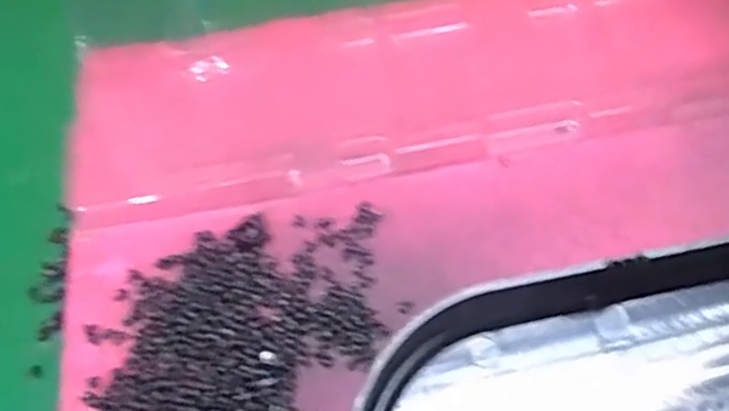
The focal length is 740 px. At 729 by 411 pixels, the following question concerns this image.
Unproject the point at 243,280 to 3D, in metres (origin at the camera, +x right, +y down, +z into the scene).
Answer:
(-0.056, 0.034, 0.360)

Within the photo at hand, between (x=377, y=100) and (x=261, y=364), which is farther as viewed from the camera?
(x=377, y=100)

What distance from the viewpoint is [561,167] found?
0.367m

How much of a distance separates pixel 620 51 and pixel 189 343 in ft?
0.868

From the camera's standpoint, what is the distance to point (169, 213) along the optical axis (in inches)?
14.91

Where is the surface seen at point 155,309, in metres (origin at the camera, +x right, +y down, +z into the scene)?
(-0.095, 0.047, 0.357)

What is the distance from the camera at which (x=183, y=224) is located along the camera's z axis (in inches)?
14.81

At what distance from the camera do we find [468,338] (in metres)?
0.329

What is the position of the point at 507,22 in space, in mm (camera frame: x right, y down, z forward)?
(81, -104, 406)

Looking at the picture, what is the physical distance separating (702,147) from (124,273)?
0.292 m

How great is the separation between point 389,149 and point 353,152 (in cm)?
1.9

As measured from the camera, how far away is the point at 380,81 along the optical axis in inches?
15.65

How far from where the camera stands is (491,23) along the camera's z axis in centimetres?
40.7

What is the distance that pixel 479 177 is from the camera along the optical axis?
0.371 m

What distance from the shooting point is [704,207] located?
0.351m

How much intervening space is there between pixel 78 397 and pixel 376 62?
215 millimetres

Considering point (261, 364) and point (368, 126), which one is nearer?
point (261, 364)

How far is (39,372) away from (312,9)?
9.30 inches

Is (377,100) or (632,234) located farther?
(377,100)

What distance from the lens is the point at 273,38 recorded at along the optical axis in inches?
16.43

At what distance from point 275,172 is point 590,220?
0.159 metres
